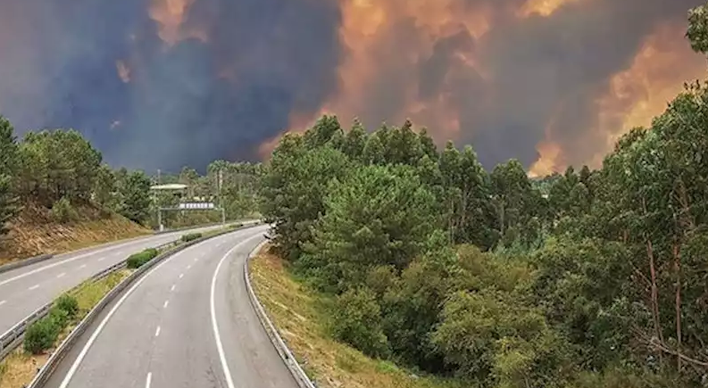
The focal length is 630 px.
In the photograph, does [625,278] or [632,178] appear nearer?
[632,178]

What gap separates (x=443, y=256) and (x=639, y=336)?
18183 mm

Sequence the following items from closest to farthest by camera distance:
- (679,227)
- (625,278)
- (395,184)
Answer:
(679,227)
(625,278)
(395,184)

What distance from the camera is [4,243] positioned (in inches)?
2555

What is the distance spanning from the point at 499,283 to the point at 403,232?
9.15 m

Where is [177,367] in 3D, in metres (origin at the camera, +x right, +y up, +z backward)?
(-7.56, -7.38, -26.49)

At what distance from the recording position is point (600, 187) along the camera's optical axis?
42.1m

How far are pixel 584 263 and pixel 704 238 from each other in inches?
613

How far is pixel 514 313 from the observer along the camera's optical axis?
3890 cm

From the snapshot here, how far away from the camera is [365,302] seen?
144 feet

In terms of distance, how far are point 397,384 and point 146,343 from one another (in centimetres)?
1272

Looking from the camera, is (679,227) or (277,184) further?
(277,184)

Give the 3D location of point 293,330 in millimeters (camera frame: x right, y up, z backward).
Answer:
(-3690, -8143, -37681)

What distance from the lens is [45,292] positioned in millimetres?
43611

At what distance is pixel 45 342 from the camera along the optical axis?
27.8m

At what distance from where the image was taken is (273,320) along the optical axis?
38.2 m

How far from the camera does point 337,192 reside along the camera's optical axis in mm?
61239

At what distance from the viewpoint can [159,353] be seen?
2848cm

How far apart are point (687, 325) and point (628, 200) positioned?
8.33m

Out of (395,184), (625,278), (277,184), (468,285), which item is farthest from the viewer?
(277,184)

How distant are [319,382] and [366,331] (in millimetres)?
16033

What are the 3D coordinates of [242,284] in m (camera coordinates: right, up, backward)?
(-9.07, -7.27, -50.48)
